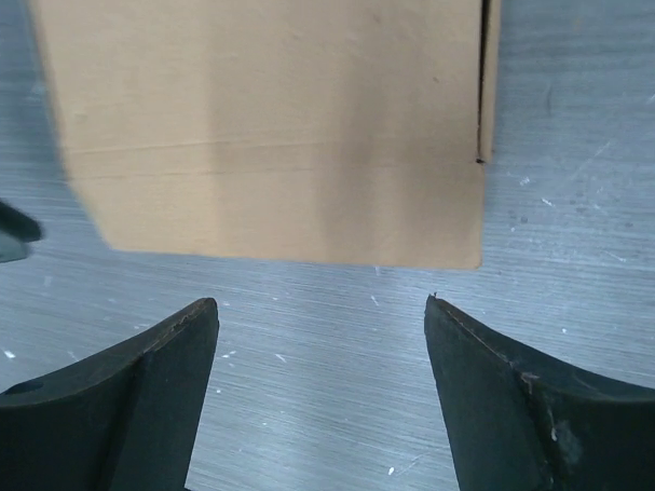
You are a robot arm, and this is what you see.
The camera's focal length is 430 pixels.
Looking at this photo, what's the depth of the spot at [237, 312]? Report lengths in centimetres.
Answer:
33.7 centimetres
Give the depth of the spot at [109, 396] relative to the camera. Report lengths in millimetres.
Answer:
75 millimetres
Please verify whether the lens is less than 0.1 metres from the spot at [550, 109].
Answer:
no
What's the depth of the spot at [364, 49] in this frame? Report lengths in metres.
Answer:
0.197 metres
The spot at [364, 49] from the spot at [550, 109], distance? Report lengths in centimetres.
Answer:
11.3 centimetres
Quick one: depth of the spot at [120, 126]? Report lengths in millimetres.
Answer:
254 millimetres
